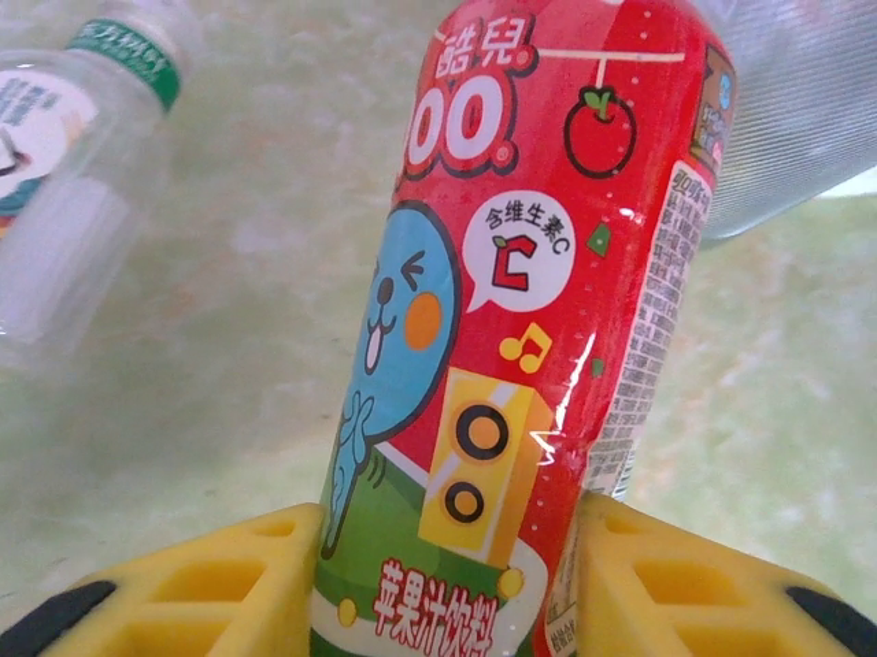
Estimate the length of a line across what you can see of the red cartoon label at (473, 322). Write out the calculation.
True size ≈ 4.8 cm
Edge pixels: (369, 298), (661, 366)
Apparent size = √((661 - 369)² + (366 - 298)²) = 300 px
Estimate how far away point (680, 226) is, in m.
0.080
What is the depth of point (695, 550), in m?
0.067
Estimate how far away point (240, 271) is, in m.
0.240
